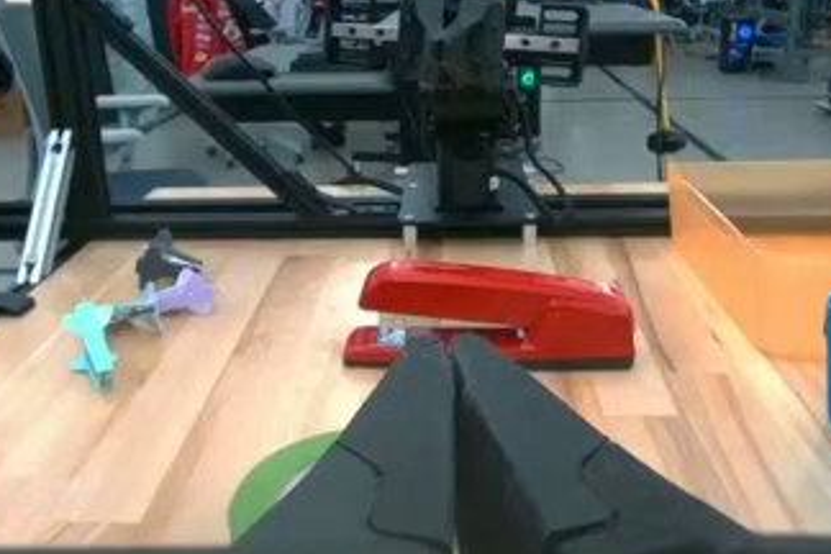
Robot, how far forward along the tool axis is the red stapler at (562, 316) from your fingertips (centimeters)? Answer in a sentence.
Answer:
To be level with the red stapler at (562, 316), the gripper must still advance 36.7 centimeters.
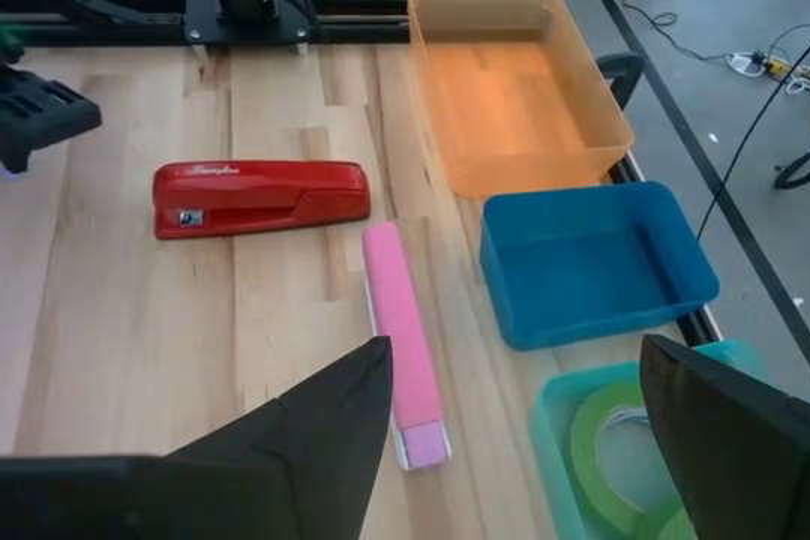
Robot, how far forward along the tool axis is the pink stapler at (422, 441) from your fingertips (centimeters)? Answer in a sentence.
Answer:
To be level with the pink stapler at (422, 441), the gripper must still advance 17.3 centimeters.
